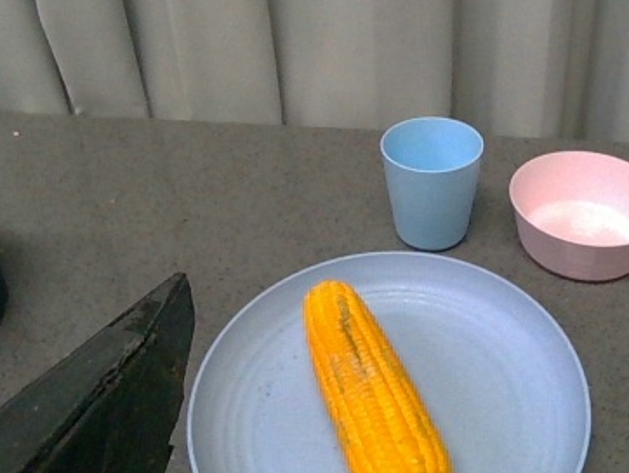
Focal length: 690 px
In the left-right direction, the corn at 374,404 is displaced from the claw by 26 millimeters left.
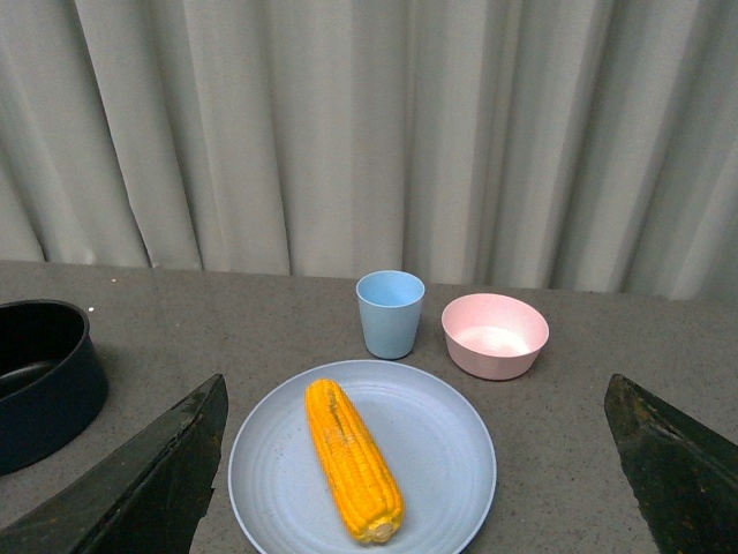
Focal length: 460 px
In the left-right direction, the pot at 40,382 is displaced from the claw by 294 millimeters left.
